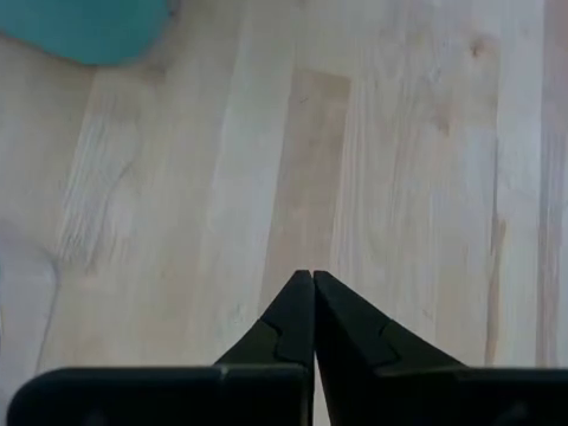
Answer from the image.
depth reading for the bin at x=70, y=21 (m): 0.22
depth at the point at x=25, y=340 (m): 0.23
camera distance difference the point at x=477, y=290 vs the point at x=42, y=298 (m): 0.07
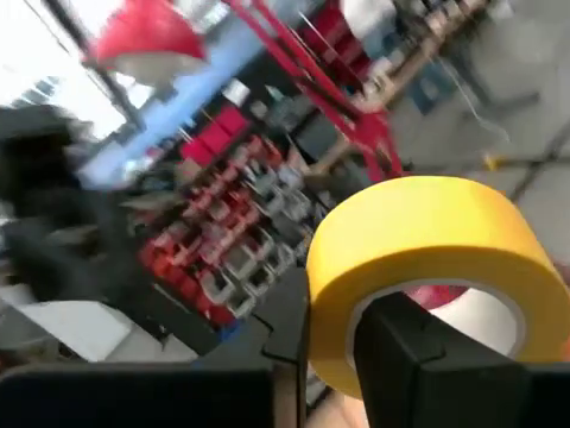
depth reading for the yellow tape roll at x=436, y=268 (m): 0.08
depth at the point at x=245, y=150 (m): 2.29
